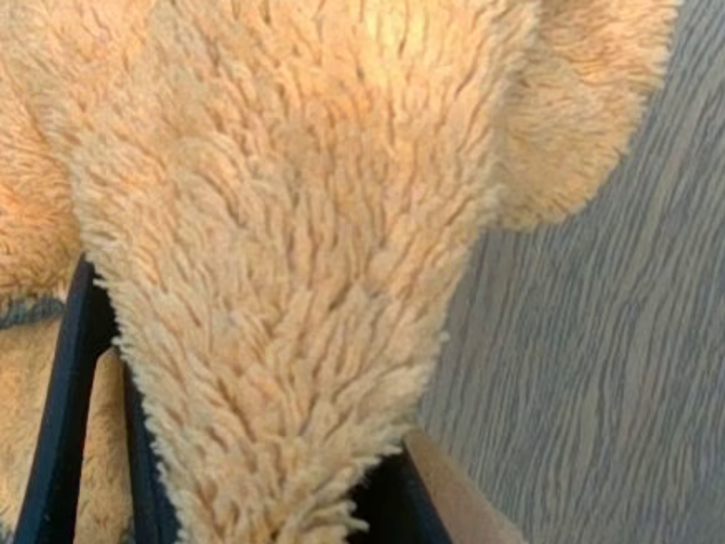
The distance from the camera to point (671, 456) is 562 millimetres.
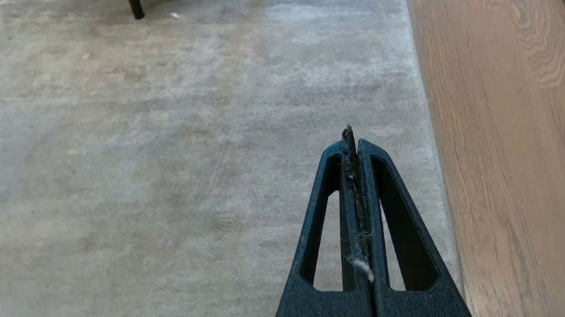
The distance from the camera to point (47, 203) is 952 millimetres.
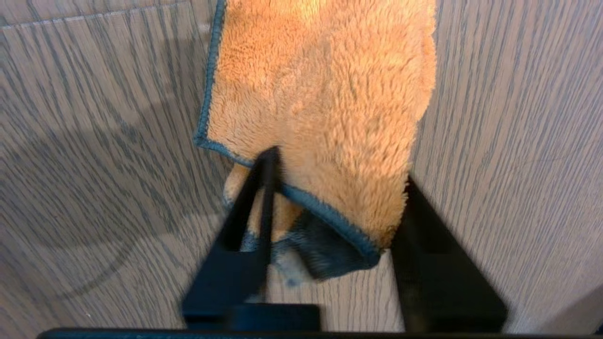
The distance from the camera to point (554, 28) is 153 millimetres.
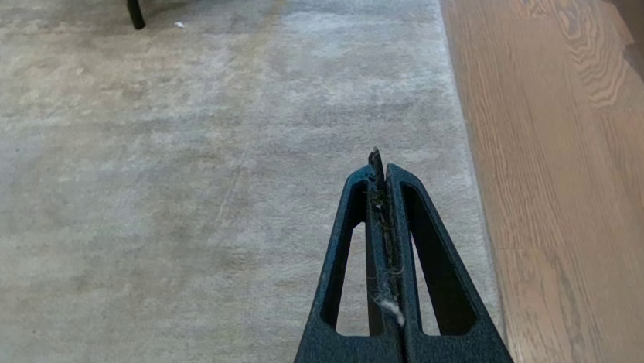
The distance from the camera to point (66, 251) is 906 millimetres.
